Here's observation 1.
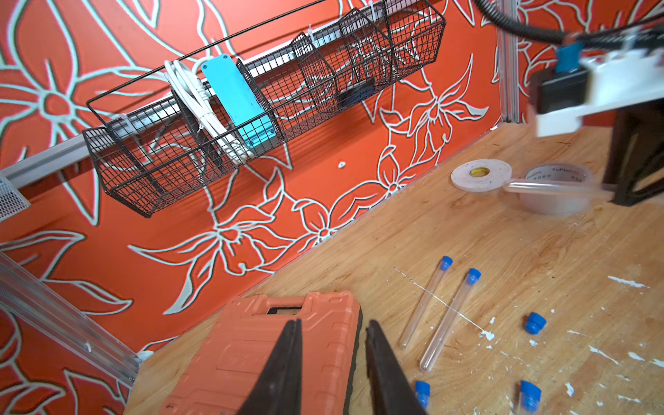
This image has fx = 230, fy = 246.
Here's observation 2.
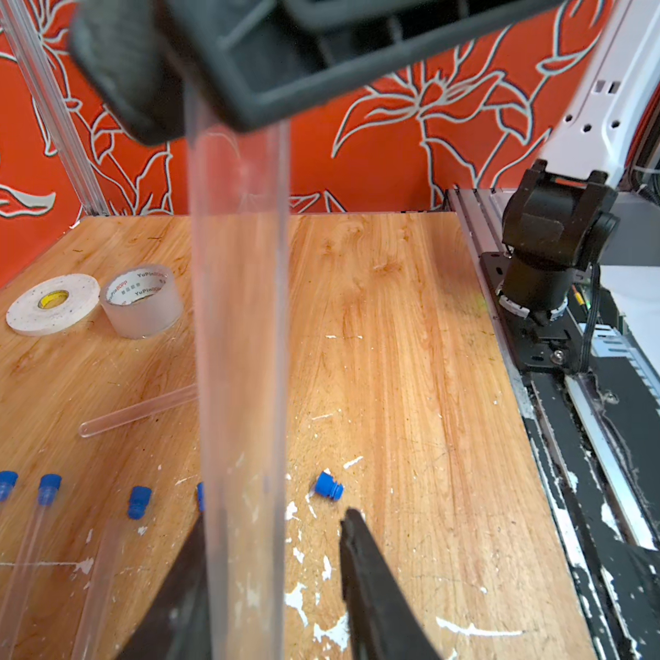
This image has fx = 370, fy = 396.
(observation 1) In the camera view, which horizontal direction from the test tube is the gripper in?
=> left
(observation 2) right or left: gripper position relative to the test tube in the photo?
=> right
